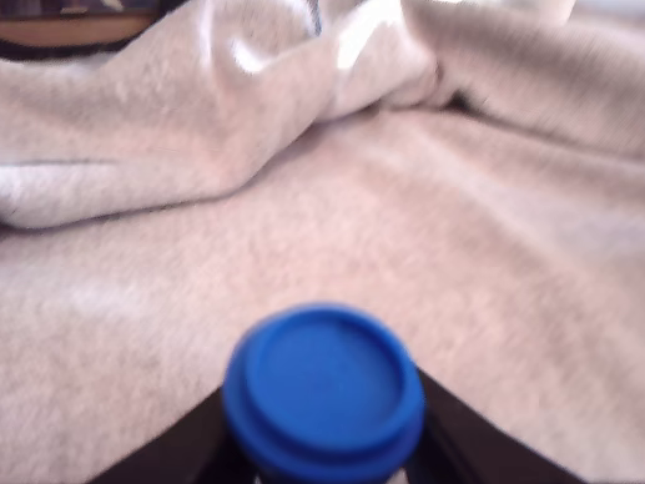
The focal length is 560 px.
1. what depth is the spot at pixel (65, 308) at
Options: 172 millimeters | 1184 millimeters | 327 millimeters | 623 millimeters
172 millimeters
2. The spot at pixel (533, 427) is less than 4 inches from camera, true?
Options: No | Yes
No
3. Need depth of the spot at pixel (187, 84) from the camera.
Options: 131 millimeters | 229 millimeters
229 millimeters
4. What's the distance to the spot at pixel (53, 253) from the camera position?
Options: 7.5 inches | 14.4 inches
7.5 inches
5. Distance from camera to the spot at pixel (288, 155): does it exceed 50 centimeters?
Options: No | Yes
No
